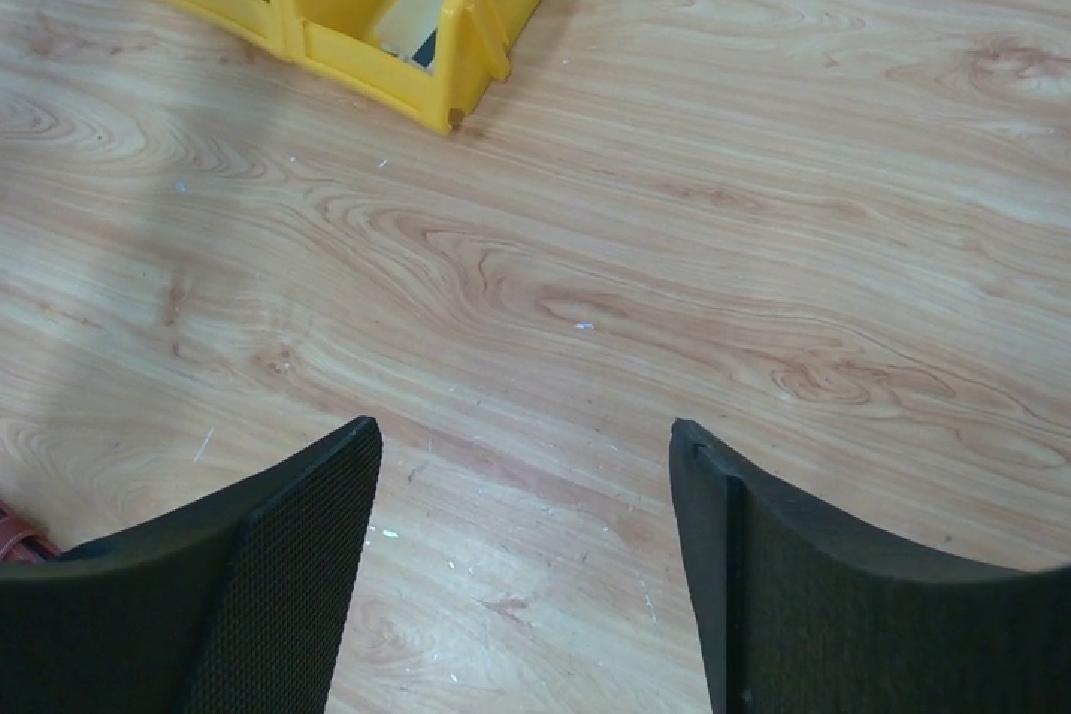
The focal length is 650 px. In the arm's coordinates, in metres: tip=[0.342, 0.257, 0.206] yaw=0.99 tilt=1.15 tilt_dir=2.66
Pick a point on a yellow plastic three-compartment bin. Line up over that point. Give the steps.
Yellow plastic three-compartment bin: at (356, 45)
Going straight down, the gripper lands at: (615, 487)
Offset right in the picture ≈ -0.134 m
Offset up in the picture ≈ 0.239 m
Picture right, in the arm's axes = (cos(yaw), sin(yaw)) = (cos(0.99), sin(0.99)) = (0.549, 0.836)
Picture up, in the arm's axes = (-sin(yaw), cos(yaw)) = (-0.836, 0.549)
Move = offset right × picture right + offset up × picture up = -0.134 × (0.549, 0.836) + 0.239 × (-0.836, 0.549) = (-0.273, 0.019) m
Goal = tip + move = (0.342, 0.257) + (-0.273, 0.019) = (0.069, 0.276) m
Distance to move = √((-0.273)² + 0.019²) = 0.274 m
Lined up to begin with (within 0.02 m)? 0.274 ≥ 0.02, so no
